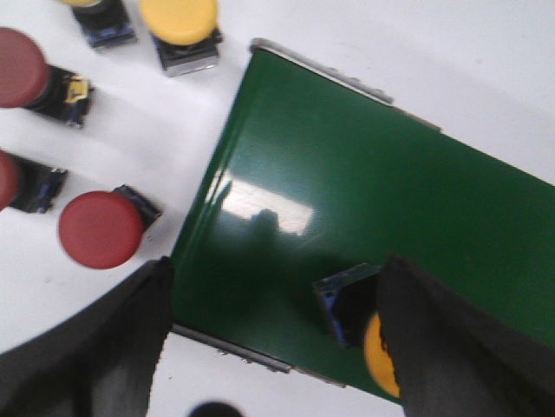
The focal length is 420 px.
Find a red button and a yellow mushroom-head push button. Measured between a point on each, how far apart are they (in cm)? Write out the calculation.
Red button: pixel (101, 228), depth ~ 20.3 cm
Yellow mushroom-head push button: pixel (182, 25), depth ~ 21.1 cm
Gap across the image ~ 10.6 cm
Depth gap = 21.1 - 20.3 = 0.8 cm
Distance = sqrt(gap across the image**2 + depth gap**2) = sqrt(10.6**2 + 0.8**2) = 10.6 cm
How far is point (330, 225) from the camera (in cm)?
22.9
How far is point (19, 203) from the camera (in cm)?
23.5
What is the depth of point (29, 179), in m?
0.23
